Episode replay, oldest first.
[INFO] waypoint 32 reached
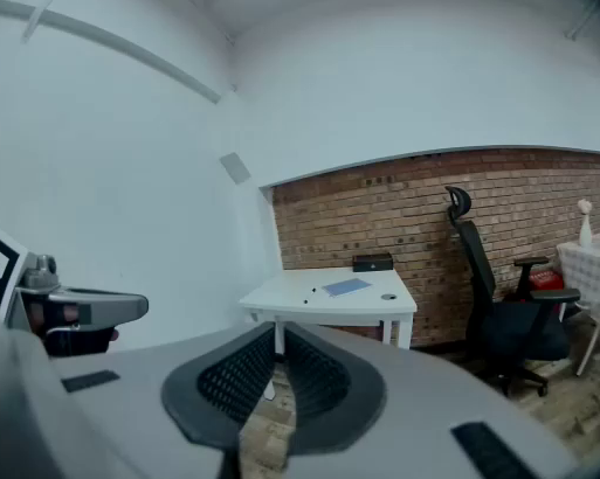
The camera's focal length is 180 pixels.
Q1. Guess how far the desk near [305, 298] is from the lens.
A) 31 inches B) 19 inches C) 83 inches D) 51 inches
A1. A

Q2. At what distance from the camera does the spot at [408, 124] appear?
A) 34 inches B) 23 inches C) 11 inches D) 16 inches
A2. A

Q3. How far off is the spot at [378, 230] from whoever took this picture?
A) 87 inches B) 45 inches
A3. B

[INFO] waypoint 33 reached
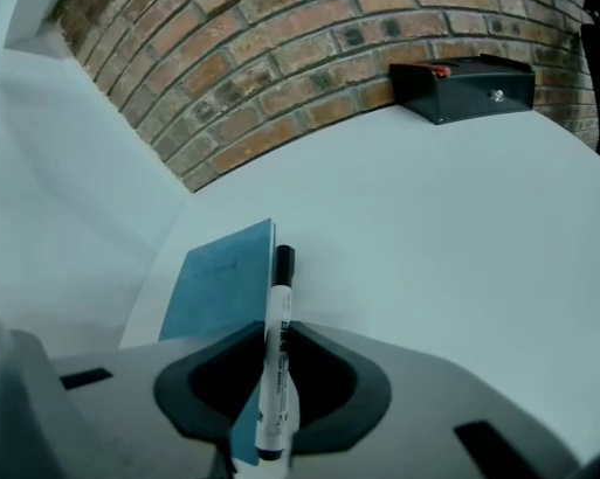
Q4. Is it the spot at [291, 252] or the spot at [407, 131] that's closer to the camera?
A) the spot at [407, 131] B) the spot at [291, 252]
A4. B

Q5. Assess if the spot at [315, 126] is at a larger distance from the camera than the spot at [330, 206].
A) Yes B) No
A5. A

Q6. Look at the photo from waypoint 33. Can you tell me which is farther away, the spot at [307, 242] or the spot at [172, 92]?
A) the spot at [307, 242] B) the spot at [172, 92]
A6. B

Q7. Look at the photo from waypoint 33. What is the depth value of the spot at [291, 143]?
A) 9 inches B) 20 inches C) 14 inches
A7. C

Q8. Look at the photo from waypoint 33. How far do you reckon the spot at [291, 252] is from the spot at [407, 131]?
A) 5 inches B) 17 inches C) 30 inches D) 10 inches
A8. D

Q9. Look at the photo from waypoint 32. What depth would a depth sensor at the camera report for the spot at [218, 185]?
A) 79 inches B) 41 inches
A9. B

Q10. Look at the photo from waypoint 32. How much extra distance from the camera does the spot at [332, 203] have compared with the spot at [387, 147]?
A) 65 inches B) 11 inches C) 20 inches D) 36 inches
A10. B

